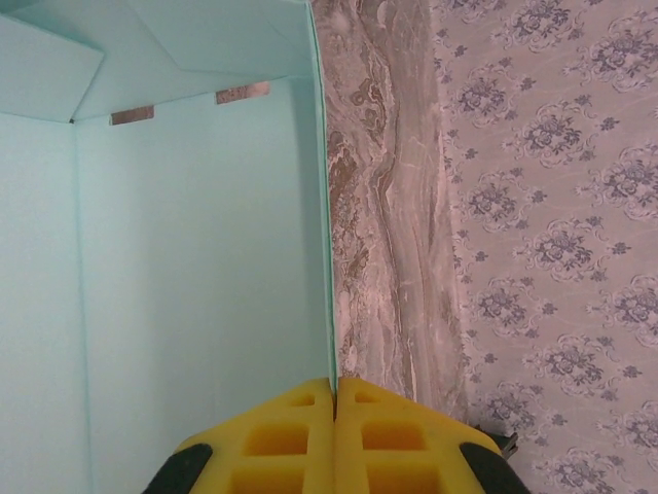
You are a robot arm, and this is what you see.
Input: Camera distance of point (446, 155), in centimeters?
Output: approximately 46.8 centimeters
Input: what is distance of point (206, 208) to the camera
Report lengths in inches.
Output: approximately 5.9 inches
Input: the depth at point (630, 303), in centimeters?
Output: approximately 36.7 centimeters
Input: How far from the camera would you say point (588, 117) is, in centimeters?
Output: approximately 37.7 centimeters
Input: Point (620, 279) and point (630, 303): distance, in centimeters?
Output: approximately 2.3 centimeters
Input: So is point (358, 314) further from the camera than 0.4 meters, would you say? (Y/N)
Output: N
